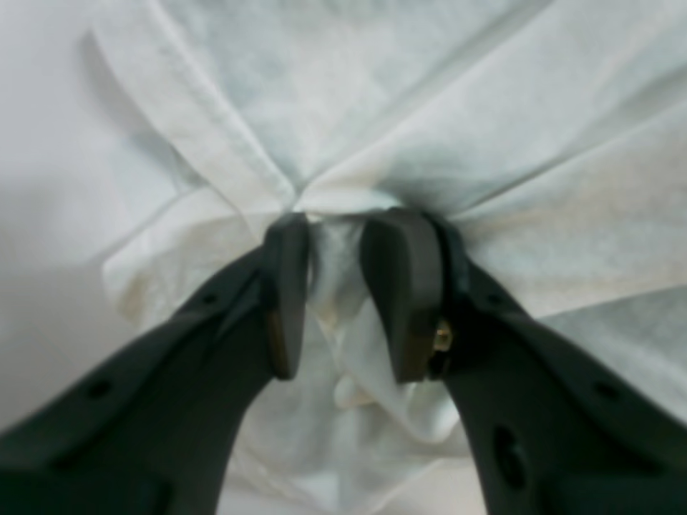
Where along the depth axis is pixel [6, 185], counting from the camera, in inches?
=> 5.5 in
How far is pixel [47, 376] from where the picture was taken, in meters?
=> 0.179 m
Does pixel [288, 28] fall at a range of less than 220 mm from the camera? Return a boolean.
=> true
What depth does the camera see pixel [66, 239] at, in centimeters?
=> 14.1 cm
